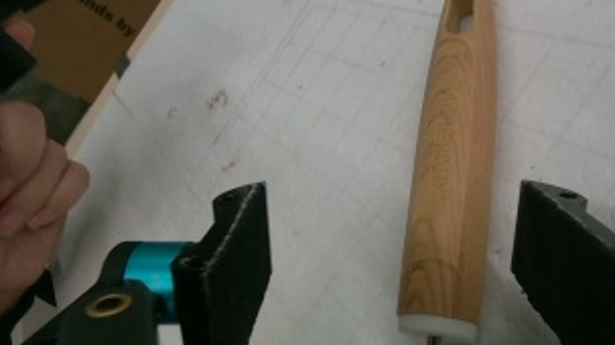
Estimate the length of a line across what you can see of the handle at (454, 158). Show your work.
True size ≈ 2.2 cm
Edges: (417, 155), (492, 162)
Apparent size = √((492 - 417)² + (162 - 155)²) = 75 px
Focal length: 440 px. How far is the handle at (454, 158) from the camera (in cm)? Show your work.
Distance from the camera = focal length · true size / apparent size = 440 · 2.2 / 75 = 12.9 cm
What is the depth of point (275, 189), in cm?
19.4
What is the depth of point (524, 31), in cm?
14.7
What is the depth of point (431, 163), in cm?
12.9
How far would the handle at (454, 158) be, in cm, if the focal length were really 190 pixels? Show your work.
Distance from the camera = focal length · true size / apparent size = 190 · 2.2 / 75 = 5.6 cm
